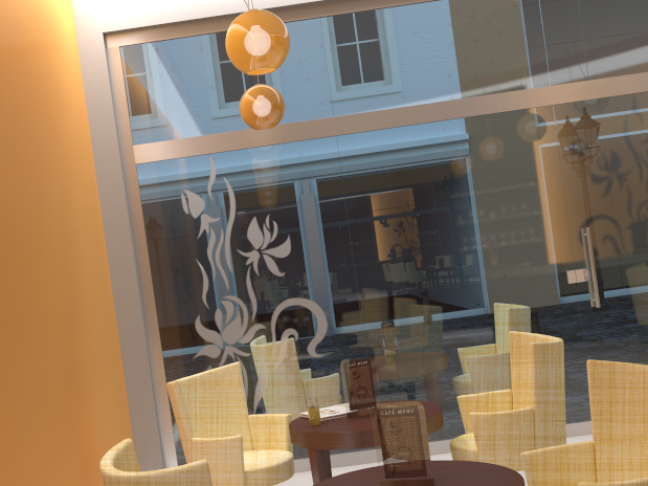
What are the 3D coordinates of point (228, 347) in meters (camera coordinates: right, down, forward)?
(-0.73, 0.79, 7.03)

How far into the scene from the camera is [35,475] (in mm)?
4183

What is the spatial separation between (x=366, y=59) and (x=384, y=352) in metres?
2.22

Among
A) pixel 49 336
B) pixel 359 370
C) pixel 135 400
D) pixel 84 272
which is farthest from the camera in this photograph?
pixel 135 400

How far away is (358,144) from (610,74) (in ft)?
6.40

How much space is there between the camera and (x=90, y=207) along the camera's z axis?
21.4 feet

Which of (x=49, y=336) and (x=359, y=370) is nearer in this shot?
(x=49, y=336)

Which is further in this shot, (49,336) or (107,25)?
(107,25)

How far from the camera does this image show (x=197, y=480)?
292 centimetres

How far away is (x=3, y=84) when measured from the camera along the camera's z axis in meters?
4.64

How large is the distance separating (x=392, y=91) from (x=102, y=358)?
2945mm

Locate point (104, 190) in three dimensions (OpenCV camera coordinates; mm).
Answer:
(-1656, -400, 6910)

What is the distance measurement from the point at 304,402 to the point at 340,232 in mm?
1329

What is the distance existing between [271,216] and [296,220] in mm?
193

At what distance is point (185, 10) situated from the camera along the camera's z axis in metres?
6.97

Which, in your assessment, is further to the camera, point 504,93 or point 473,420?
point 504,93

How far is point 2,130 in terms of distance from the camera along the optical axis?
4.49 meters

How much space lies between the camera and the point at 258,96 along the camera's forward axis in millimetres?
5998

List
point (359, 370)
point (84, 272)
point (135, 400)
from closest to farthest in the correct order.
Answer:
point (359, 370) → point (84, 272) → point (135, 400)

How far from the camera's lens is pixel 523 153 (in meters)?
7.18

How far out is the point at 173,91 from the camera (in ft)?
23.1

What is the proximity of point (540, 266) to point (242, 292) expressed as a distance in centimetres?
226

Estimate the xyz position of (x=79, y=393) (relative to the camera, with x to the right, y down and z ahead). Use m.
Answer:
(-1.43, 0.88, 5.32)
